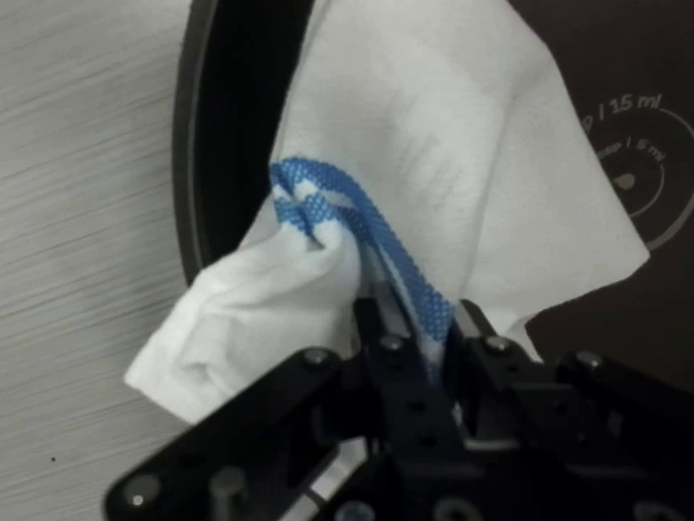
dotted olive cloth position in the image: Dotted olive cloth not found.
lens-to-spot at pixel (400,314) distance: 14.8 centimeters.
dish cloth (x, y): (421,137)
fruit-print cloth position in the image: Fruit-print cloth not found.
